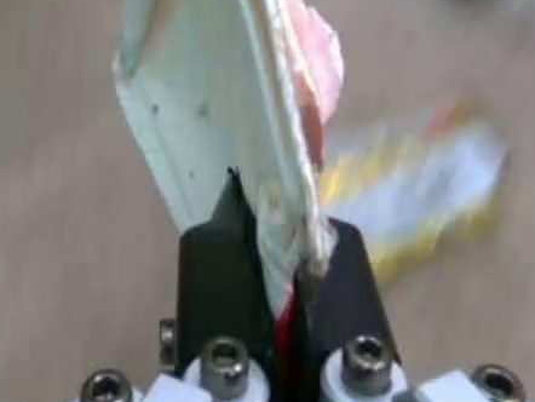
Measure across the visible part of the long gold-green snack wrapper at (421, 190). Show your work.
Actual size ≈ 8.1 cm
Edges: (379, 122), (448, 233)
Size in the image = √((448 - 379)² + (233 - 122)²) = 131 px
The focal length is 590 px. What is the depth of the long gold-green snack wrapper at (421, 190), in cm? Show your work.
Distance from the camera = focal length × actual size / size in the image = 590 × 8.1 / 131 = 36.5 cm
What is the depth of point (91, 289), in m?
0.315
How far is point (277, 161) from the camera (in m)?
0.111
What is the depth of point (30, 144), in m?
0.354
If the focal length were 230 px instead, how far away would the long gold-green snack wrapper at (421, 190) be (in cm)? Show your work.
Distance from the camera = focal length × actual size / size in the image = 230 × 8.1 / 131 = 14.2 cm
